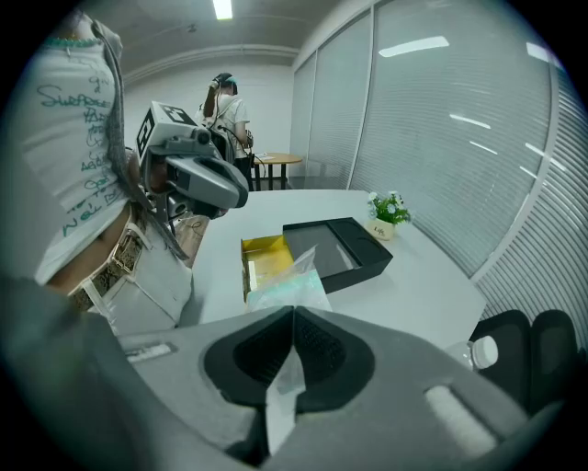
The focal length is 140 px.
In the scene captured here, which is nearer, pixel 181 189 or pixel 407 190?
pixel 181 189

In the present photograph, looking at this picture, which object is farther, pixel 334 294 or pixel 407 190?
pixel 407 190

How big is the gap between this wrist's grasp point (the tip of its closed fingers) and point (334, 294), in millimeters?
256

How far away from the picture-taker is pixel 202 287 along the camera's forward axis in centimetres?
30.6

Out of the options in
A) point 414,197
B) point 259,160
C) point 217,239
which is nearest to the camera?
point 217,239

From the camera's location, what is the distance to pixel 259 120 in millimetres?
2222

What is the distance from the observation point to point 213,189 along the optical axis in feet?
0.41

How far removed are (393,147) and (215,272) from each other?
1105mm

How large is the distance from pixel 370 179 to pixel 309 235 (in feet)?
2.81

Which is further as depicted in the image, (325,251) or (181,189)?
(325,251)

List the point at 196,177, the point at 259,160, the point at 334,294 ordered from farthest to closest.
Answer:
1. the point at 259,160
2. the point at 334,294
3. the point at 196,177

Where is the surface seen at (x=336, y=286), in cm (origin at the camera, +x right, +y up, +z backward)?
(9.6, -11.6, -31.2)

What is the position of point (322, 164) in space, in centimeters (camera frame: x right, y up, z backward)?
(32.8, 88.7, -156.1)

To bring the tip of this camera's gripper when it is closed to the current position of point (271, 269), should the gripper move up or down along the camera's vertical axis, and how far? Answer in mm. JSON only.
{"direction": "down", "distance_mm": 32}

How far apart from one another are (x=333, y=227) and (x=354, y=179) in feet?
3.02

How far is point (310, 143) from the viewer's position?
5.812 ft

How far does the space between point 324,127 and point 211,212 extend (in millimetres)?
1757

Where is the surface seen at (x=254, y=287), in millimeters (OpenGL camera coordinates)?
(-99, -121, -320)

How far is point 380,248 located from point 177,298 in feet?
1.65

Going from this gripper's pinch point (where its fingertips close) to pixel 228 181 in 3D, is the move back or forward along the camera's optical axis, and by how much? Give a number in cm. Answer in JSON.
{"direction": "forward", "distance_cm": 2.8}

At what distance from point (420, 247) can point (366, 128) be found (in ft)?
3.08

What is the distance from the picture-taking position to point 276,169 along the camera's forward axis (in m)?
2.96

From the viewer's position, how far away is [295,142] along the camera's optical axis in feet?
7.61

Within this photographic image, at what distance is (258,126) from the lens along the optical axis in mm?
2290

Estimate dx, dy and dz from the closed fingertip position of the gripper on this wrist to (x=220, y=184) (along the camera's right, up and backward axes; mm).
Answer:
(-68, 105, -17)

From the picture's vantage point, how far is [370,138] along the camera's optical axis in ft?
2.70

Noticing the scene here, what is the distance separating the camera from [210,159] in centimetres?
16.1
